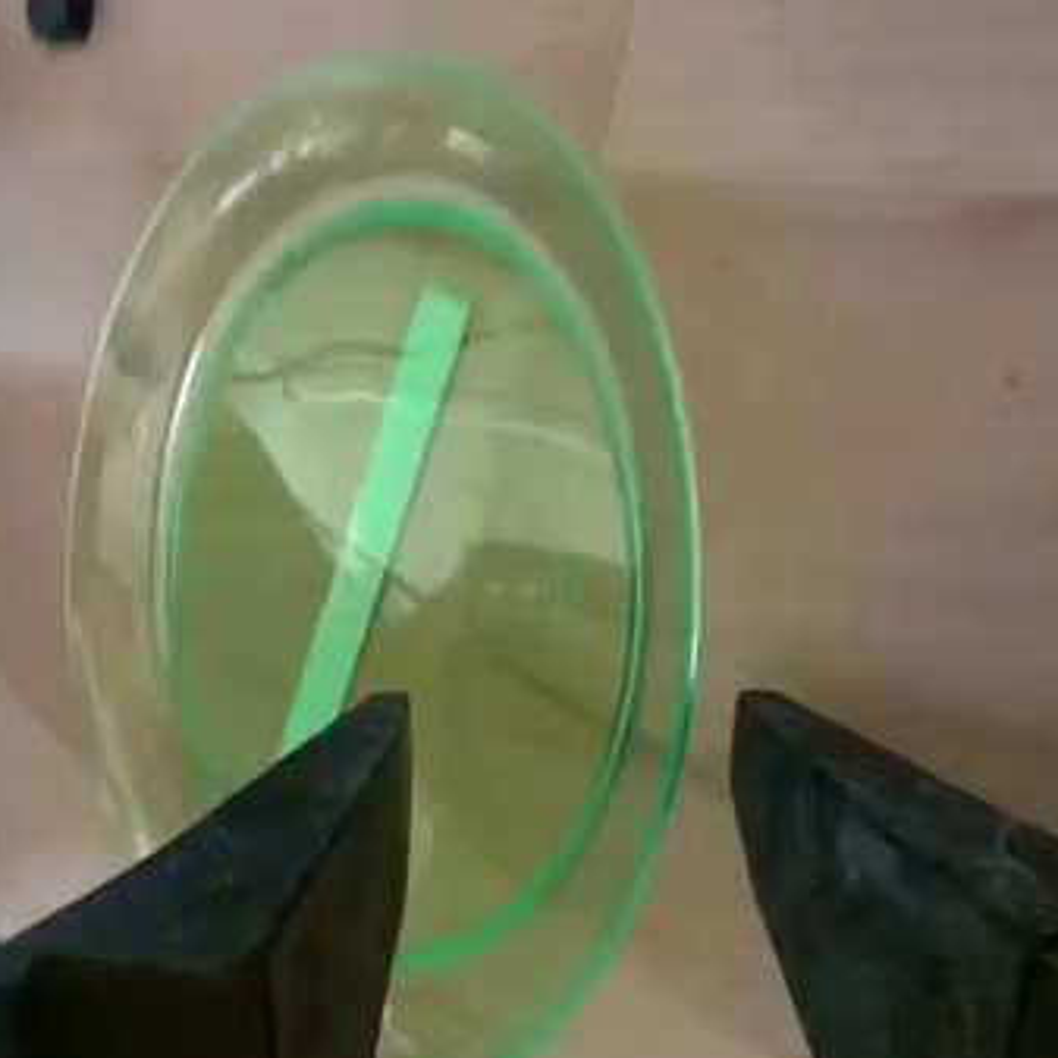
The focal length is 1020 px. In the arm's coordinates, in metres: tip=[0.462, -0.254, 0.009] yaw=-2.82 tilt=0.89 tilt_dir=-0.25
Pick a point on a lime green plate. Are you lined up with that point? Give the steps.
Lime green plate: pixel (390, 538)
Where the gripper would land if lowered straight down: (640, 747)
Gap right in the image ≈ -0.044 m
Gap up in the image ≈ 0.027 m
Image right, in the arm's axes = (cos(yaw), sin(yaw)) = (cos(-2.82), sin(-2.82)) = (-0.949, -0.316)
Image up, in the arm's axes = (-sin(yaw), cos(yaw)) = (0.316, -0.949)
Move = gap right * image right + gap up * image up = -0.044 * (-0.949, -0.316) + 0.027 * (0.316, -0.949) = (0.050, -0.012) m
New position = tip + move = (0.462, -0.254) + (0.050, -0.012) = (0.512, -0.266) m
Distance to move = sqrt(0.050^2 + (-0.012)^2) = 0.051 m
Lined up (within 0.02 m)? 0.051 >= 0.02, so no
